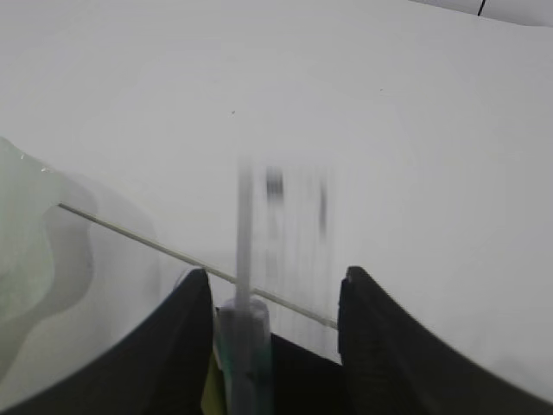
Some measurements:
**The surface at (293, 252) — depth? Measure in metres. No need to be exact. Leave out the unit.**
0.29

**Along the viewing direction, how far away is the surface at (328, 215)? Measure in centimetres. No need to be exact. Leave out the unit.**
32

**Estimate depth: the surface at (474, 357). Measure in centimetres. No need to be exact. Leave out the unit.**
24

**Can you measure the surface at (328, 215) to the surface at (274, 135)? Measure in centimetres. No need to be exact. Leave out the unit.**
11

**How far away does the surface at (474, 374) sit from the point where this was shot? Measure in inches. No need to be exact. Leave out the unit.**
3

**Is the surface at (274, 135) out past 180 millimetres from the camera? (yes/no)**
Yes

